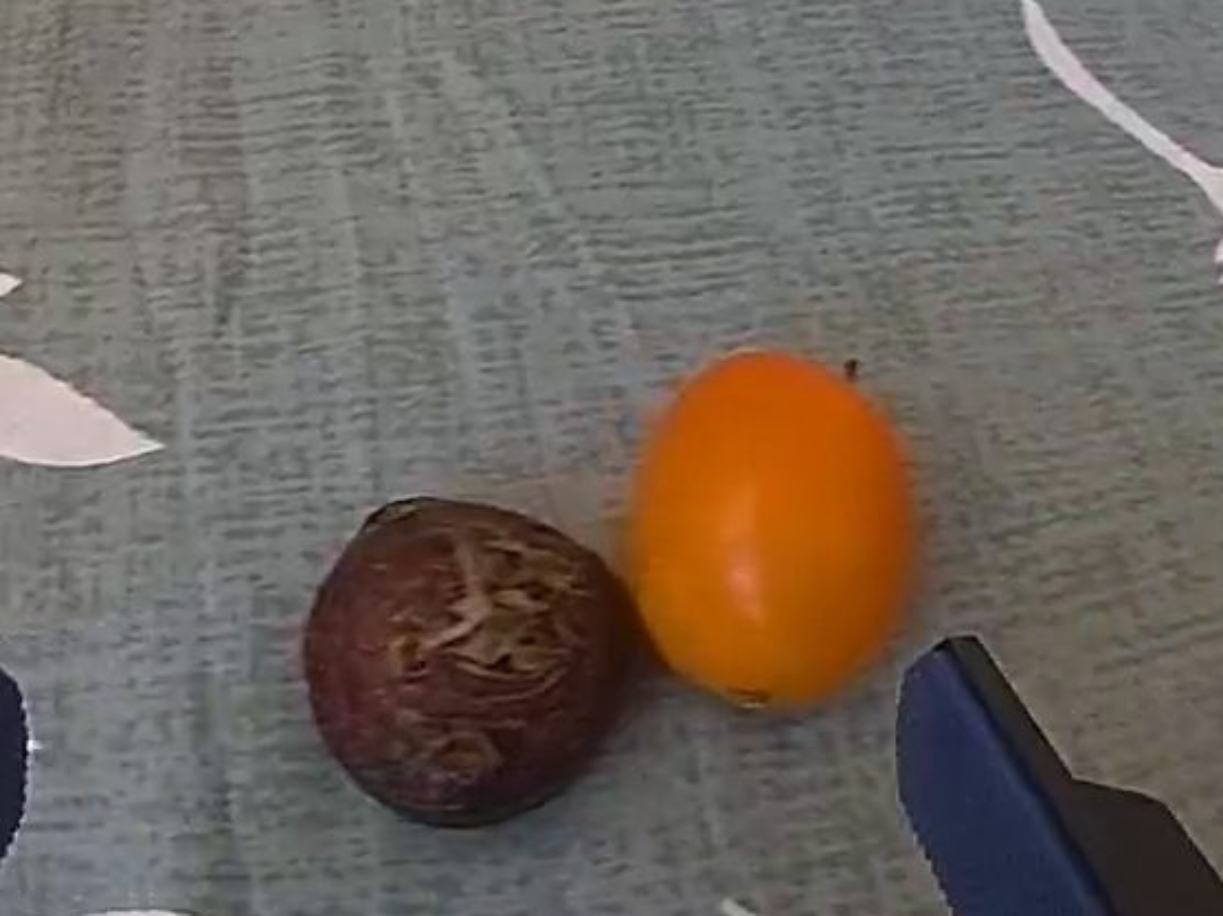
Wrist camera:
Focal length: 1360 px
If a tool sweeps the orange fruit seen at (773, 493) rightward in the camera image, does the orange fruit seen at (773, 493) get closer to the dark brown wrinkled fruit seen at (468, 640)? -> No
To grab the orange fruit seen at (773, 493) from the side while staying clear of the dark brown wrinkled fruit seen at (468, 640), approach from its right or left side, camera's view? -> Right
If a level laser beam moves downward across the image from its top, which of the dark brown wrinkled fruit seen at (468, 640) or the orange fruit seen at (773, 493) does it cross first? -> The orange fruit
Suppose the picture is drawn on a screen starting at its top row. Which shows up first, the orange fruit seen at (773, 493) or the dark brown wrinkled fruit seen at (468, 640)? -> The orange fruit
